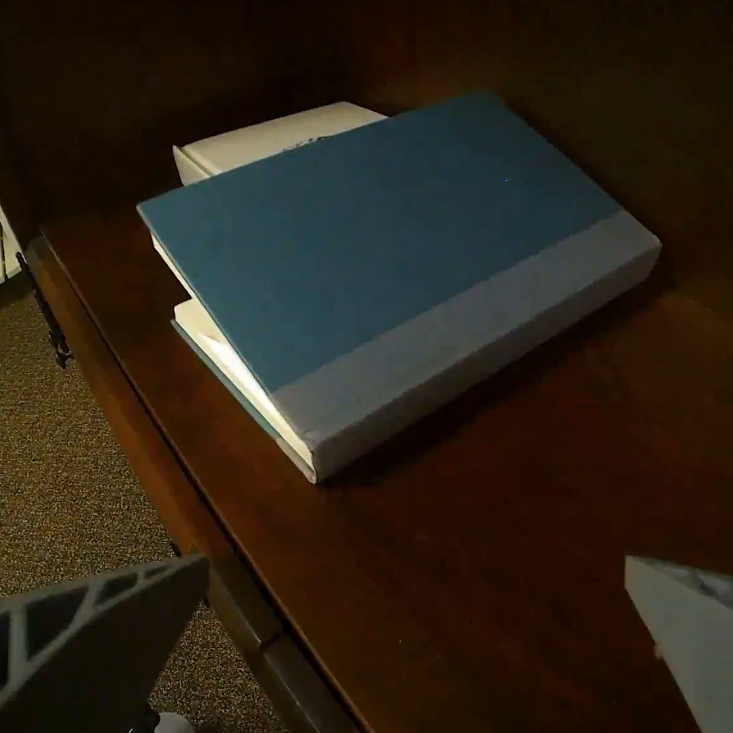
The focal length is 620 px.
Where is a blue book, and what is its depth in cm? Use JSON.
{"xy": [367, 269], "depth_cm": 30.5}
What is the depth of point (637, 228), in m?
0.35
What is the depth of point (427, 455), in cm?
28.3
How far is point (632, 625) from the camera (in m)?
0.22
